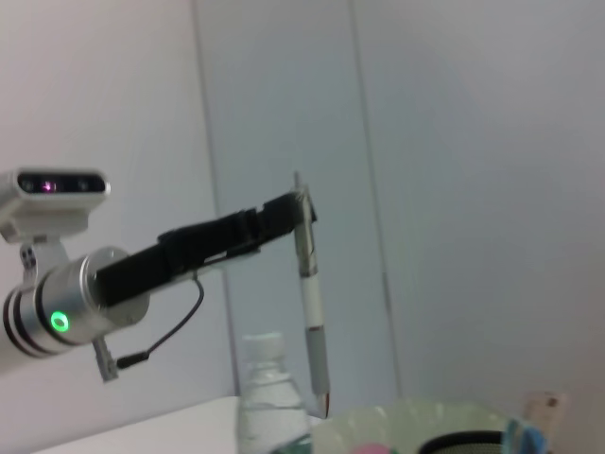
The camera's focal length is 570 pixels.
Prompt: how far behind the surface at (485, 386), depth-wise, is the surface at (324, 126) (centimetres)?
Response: 17.3 cm.

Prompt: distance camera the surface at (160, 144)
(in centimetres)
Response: 95.9 cm.

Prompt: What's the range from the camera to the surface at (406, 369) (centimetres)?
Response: 68.0 cm.

